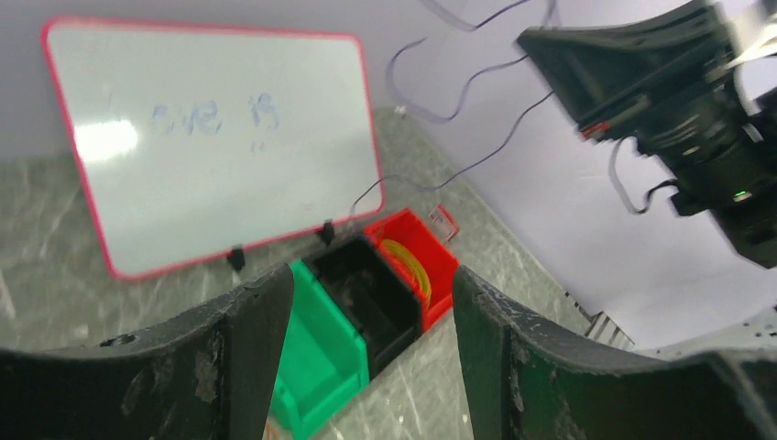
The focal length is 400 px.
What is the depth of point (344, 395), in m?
0.482
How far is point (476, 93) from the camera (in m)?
0.938
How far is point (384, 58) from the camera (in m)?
0.858
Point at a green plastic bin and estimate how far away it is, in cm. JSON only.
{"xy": [322, 379], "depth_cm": 51.8}
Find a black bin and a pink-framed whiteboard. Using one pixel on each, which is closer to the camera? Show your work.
Black bin: pixel (373, 297), depth ≈ 63.1 cm
Pink-framed whiteboard: pixel (217, 115), depth ≈ 52.7 cm
Compare the depths: 52.7 < 63.1
Closer to the camera: pink-framed whiteboard
